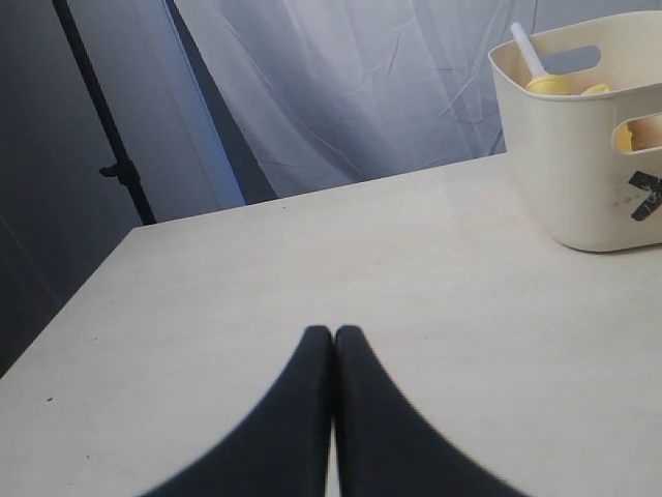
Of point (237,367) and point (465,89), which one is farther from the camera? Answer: Point (465,89).
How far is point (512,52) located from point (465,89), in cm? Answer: ~21.2 centimetres.
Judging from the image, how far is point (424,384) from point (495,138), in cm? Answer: ~55.2 centimetres.
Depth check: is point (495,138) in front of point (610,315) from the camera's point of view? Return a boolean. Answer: False
